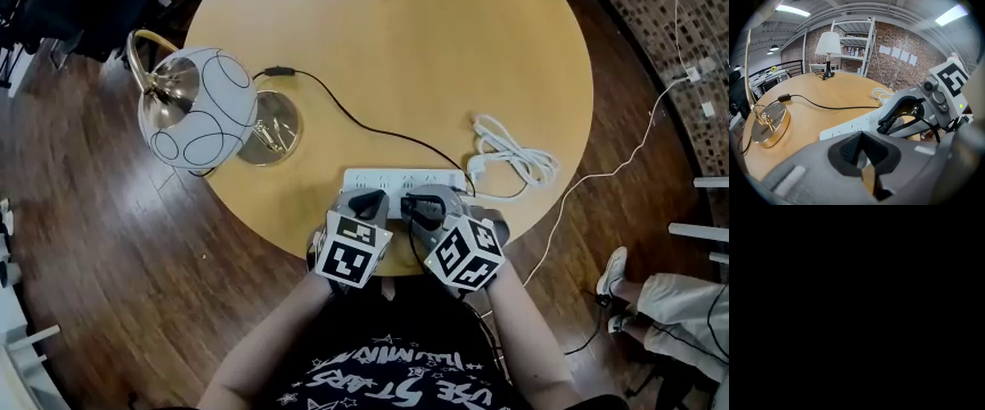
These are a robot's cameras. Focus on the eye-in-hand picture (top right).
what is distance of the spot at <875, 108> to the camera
about 226 millimetres
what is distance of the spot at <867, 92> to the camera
about 329 millimetres
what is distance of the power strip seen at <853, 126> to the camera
about 123 millimetres
